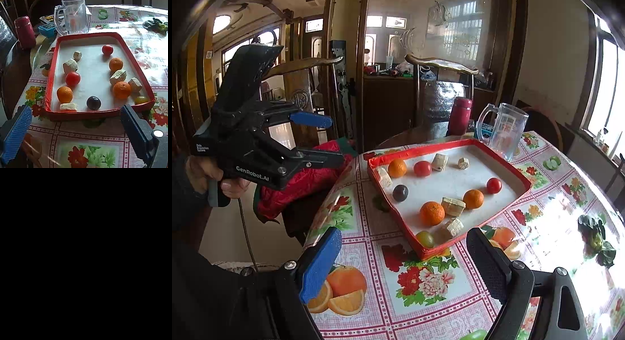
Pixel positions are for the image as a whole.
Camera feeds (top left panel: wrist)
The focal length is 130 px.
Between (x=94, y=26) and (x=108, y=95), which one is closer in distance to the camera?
(x=108, y=95)

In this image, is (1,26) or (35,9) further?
(35,9)

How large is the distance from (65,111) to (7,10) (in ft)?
5.123

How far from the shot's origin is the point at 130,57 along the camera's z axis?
1.127ft

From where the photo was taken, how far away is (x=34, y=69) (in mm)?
371

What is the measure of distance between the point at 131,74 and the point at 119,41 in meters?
0.147

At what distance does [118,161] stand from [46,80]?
0.248 m

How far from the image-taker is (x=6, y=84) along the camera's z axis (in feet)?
1.222

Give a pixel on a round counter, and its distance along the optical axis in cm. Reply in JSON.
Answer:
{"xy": [158, 66], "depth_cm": 33.0}

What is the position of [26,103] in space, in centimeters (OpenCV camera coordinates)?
(-12.8, 4.7, 28.0)

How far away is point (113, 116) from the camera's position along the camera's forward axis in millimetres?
237

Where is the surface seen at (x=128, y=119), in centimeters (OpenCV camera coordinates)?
(3.6, 2.9, 10.0)

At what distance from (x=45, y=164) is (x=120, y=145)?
0.447ft

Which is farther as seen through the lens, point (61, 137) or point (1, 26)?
point (1, 26)

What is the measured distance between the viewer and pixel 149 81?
0.969 ft

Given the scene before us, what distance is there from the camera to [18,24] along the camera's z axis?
1.472 ft

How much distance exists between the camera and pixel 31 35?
49.8cm

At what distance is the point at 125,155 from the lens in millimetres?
187
